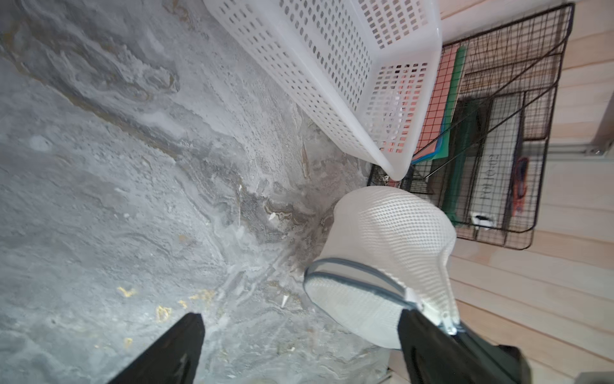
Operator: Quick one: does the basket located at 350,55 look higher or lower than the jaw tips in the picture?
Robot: Higher.
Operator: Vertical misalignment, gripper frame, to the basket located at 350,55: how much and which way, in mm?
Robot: Up: 123mm.
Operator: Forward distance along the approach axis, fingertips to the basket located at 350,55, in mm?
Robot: 352mm.
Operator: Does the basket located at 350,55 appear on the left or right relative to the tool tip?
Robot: Right.
